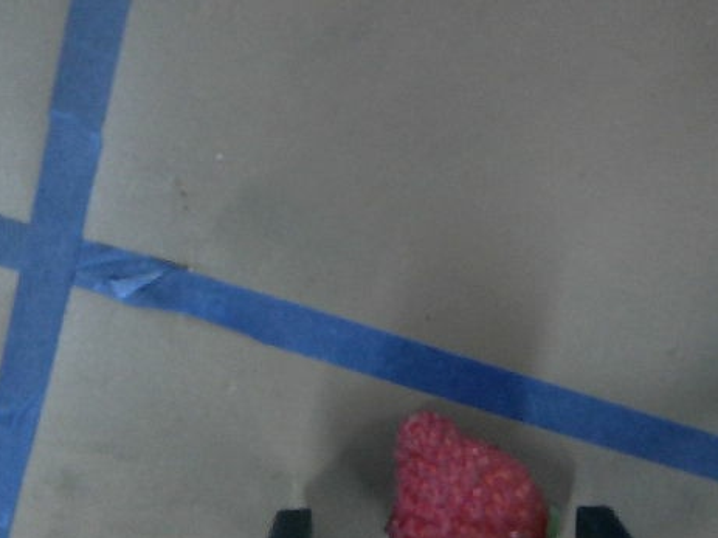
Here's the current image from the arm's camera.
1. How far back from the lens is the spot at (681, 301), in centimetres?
about 13.9 centimetres
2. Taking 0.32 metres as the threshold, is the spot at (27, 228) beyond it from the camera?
no
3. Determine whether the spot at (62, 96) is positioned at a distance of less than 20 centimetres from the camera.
yes
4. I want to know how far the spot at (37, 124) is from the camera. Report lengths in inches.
about 5.3 inches
